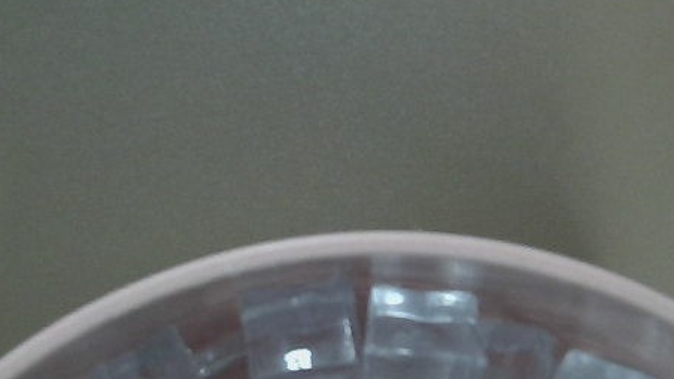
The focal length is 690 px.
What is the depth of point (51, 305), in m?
0.203
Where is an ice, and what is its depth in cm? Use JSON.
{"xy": [424, 357], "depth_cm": 13.6}
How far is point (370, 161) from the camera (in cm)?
20.2
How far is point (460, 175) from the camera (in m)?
0.203
